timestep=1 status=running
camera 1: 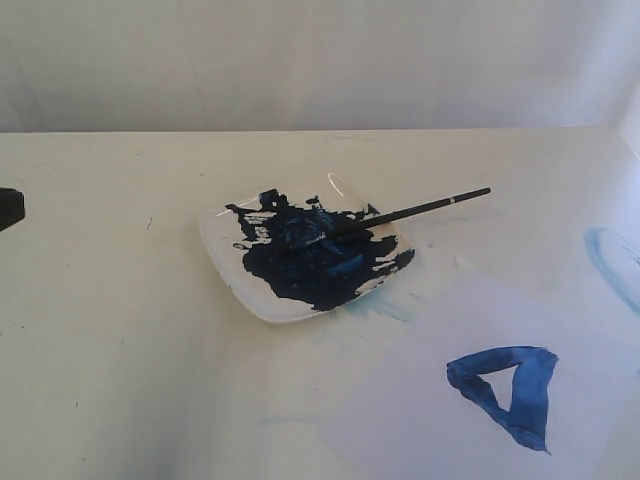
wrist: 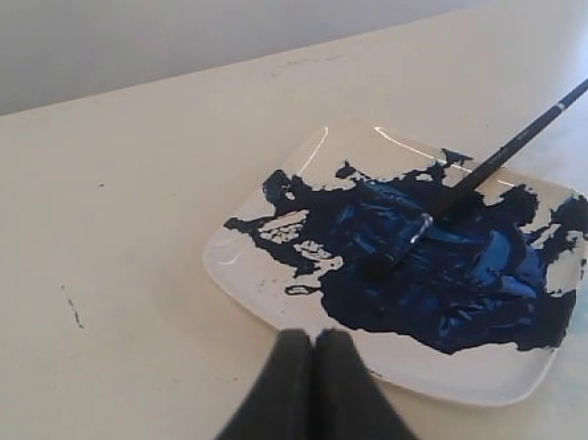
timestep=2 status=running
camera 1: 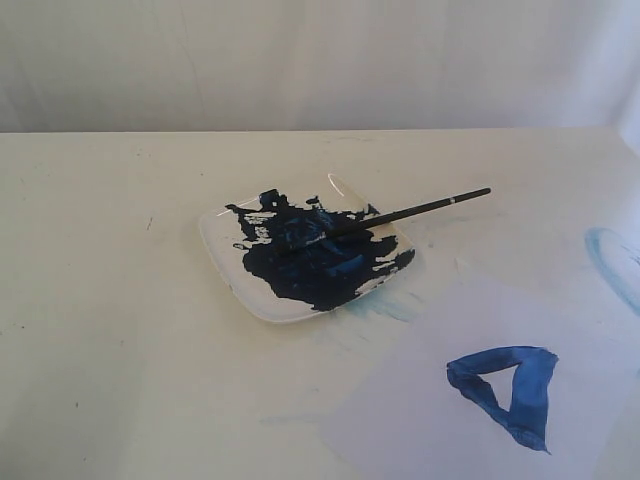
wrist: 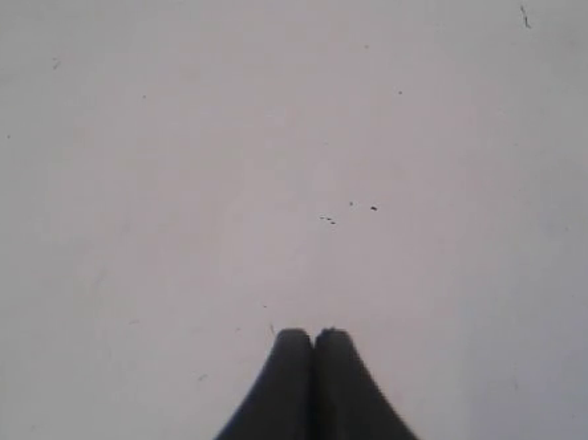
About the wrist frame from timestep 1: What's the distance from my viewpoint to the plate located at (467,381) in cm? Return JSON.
{"estimate_cm": 38.9}
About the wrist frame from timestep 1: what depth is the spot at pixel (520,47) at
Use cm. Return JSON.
{"estimate_cm": 75.3}
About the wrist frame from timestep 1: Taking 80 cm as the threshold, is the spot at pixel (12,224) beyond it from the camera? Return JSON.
{"estimate": false}
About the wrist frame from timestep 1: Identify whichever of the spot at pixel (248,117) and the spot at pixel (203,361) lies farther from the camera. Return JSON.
{"estimate": "spot at pixel (248,117)"}
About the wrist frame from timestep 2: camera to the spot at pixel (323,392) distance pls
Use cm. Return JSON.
{"estimate_cm": 9.3}
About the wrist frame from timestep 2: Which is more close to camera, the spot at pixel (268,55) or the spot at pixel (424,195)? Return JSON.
{"estimate": "spot at pixel (424,195)"}
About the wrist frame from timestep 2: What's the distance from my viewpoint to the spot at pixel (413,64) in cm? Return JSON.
{"estimate_cm": 40.7}
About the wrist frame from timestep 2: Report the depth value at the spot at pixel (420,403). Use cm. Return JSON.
{"estimate_cm": 24.7}
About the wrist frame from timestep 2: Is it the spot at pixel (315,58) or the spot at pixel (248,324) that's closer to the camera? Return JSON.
{"estimate": "spot at pixel (248,324)"}
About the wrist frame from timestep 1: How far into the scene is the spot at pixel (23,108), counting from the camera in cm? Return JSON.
{"estimate_cm": 63.6}
